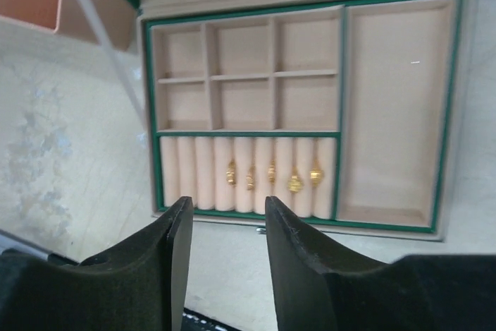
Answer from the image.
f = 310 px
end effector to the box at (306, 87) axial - 4 inches
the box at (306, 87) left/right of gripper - right
